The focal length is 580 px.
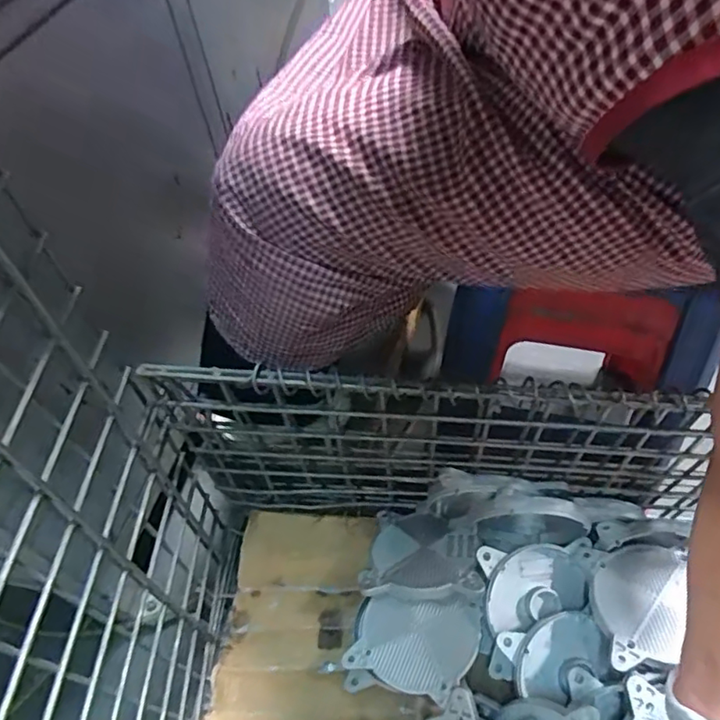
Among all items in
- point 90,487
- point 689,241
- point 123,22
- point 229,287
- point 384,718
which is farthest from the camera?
point 123,22

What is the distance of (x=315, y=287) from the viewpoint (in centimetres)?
52.1

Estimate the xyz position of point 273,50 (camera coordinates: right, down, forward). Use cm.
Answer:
(-14.9, -54.4, 111.1)

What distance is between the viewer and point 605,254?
39.7 centimetres

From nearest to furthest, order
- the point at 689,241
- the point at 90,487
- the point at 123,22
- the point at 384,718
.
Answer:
the point at 689,241, the point at 90,487, the point at 384,718, the point at 123,22

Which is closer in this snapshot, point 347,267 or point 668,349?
point 347,267

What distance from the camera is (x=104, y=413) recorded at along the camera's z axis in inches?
19.93

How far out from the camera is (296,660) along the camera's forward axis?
686 mm

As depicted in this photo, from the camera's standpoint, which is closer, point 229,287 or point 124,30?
point 229,287

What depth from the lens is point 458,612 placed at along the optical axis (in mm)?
649

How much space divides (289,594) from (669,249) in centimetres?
59.9

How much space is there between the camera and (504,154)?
38.1 cm

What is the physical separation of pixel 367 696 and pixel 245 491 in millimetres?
287

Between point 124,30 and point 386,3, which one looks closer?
point 386,3

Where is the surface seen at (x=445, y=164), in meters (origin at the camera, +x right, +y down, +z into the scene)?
(0.059, -0.130, 0.407)

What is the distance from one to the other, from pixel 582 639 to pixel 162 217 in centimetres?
80.4

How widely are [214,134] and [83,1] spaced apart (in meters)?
0.31

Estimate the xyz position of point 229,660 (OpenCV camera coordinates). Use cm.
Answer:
(-15.8, 36.9, 69.1)

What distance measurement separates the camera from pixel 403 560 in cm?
68.4

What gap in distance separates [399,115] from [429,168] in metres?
0.05

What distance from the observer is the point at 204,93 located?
36.06 inches

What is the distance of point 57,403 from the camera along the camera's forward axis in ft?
1.46

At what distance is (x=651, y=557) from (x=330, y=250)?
50.5 cm
